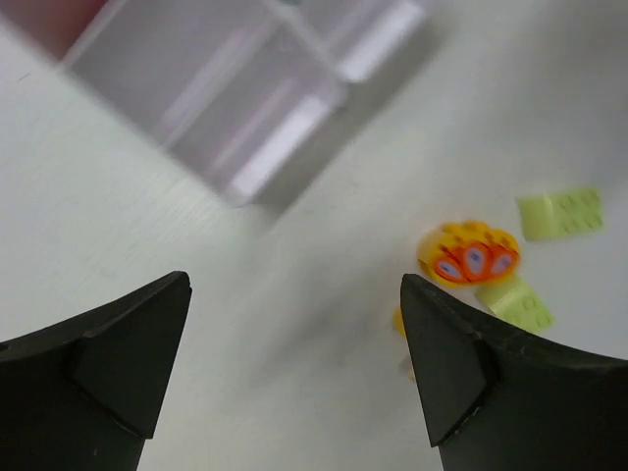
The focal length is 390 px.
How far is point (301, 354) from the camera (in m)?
0.30
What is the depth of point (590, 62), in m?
0.28
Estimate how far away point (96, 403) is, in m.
0.09
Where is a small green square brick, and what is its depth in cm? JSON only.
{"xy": [570, 213], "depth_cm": 27.4}
